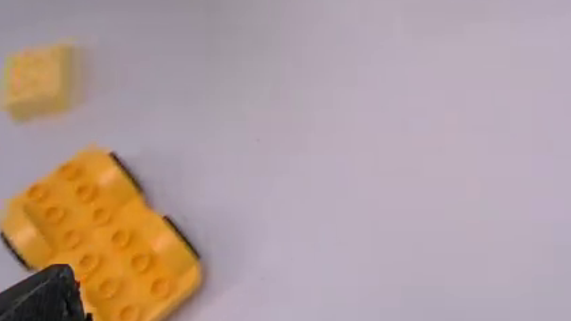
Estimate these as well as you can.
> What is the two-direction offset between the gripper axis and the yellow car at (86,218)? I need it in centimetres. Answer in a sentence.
The in-plane displacement from the gripper axis to the yellow car at (86,218) amounts to 12.0 cm left and 8.8 cm down.
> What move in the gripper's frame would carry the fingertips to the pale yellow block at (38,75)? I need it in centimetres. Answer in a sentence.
In the tool frame, the offset from the fingertips to the pale yellow block at (38,75) is 17.0 cm left, 4.7 cm down and 20.3 cm forward.
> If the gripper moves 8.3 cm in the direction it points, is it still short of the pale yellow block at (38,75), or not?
Yes.
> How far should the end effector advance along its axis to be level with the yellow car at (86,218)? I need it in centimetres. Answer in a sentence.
The remaining forward travel before the fingers are even with the yellow car at (86,218) is 12.9 cm.
